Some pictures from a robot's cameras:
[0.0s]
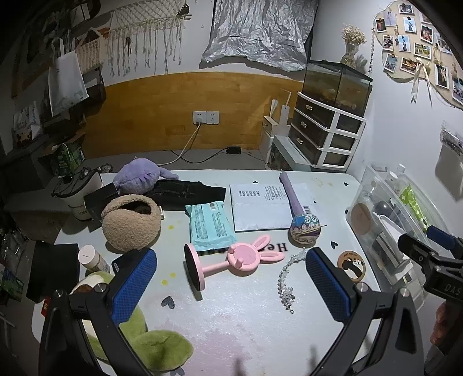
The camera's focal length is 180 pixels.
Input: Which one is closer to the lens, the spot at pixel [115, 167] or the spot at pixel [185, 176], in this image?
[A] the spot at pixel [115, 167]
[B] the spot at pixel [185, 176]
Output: B
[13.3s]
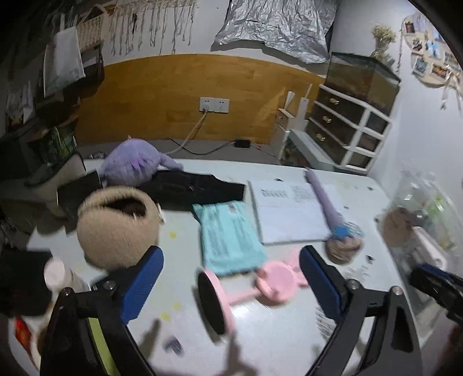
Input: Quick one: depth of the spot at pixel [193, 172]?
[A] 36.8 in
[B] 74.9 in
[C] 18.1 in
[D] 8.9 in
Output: C
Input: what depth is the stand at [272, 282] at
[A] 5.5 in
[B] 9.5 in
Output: B
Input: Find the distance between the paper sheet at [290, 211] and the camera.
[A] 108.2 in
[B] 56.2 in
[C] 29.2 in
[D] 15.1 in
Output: D
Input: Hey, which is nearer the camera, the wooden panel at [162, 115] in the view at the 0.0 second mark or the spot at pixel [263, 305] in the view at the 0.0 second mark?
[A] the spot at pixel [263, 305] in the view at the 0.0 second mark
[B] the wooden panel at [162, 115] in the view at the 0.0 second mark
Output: A
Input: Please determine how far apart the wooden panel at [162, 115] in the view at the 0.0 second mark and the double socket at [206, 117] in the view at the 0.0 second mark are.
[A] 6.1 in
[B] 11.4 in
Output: B
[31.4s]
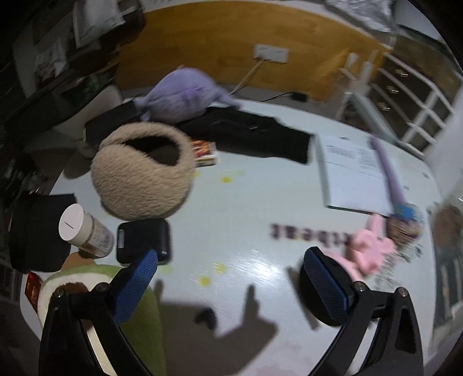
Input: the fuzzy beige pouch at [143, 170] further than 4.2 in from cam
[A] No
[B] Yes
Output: B
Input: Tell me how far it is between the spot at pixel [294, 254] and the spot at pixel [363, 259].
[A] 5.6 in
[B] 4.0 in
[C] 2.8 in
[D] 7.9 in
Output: B
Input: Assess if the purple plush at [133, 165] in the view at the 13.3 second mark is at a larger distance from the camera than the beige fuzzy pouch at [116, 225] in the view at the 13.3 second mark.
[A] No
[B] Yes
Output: B
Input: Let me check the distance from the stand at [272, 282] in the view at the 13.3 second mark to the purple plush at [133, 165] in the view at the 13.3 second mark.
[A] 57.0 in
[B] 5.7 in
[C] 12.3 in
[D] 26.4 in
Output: C
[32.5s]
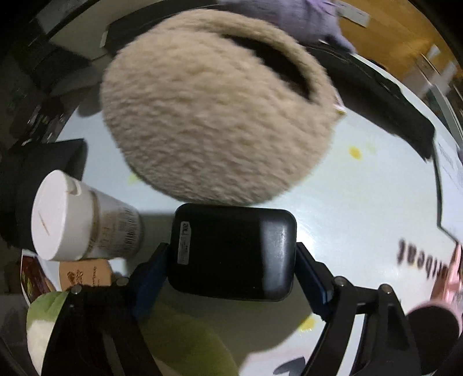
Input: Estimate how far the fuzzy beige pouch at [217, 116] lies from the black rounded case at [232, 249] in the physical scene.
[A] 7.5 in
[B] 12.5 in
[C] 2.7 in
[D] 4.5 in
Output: C
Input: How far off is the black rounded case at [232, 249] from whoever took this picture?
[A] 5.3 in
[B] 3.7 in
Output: B
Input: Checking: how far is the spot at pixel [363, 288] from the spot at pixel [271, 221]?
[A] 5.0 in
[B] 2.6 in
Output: B
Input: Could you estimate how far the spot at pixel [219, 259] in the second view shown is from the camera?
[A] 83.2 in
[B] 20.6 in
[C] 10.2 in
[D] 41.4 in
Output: C
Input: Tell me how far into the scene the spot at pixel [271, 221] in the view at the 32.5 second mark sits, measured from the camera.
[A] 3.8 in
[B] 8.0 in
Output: A
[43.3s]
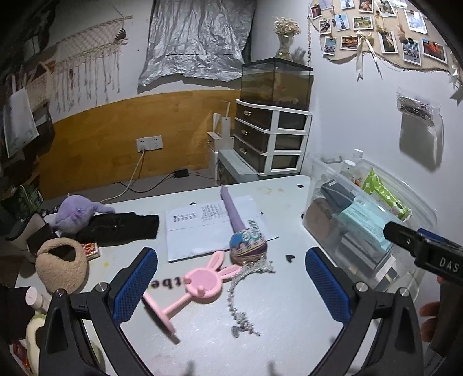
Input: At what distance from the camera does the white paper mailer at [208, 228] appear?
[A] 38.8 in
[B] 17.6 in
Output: B
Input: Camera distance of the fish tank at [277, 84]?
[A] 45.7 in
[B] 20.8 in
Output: B
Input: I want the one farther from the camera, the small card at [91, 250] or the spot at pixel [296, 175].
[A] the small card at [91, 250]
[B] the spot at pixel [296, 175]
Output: B
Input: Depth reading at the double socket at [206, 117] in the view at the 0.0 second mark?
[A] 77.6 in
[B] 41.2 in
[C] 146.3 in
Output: B
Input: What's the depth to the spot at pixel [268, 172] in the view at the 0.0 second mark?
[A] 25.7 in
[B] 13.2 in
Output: A
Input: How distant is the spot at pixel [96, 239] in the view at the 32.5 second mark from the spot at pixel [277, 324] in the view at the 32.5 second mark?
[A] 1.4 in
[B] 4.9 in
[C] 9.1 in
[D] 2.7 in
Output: B
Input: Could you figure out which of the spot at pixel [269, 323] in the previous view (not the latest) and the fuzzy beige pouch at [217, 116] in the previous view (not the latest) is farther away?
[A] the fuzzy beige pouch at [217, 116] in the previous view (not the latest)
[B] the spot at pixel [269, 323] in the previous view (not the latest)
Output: B
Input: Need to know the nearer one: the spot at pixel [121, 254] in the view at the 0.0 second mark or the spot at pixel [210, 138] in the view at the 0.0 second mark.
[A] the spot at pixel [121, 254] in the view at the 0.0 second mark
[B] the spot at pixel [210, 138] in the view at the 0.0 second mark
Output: A
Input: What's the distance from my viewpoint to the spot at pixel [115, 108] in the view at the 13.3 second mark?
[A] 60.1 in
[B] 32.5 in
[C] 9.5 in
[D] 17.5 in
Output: B
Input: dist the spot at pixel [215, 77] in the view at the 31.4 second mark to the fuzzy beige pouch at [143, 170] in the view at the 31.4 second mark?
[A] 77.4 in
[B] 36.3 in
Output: B
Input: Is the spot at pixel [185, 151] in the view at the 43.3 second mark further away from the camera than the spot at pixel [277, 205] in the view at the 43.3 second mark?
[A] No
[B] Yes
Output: B
